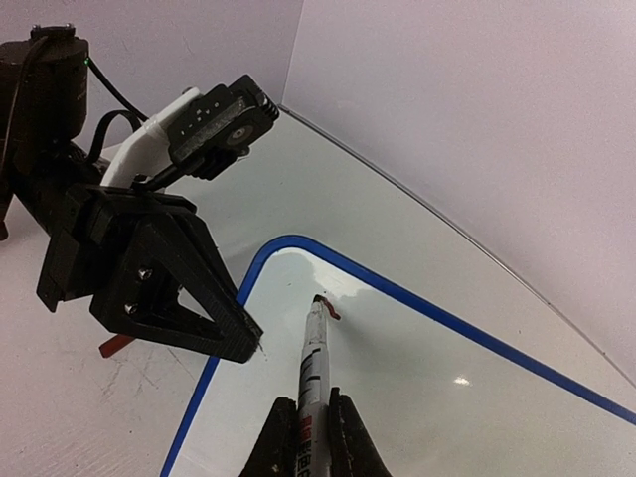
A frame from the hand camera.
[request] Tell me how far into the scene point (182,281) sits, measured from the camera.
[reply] 14.4 cm
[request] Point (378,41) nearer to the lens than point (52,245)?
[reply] no
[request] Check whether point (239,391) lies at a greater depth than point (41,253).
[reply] no
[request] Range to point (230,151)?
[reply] 16.4 cm
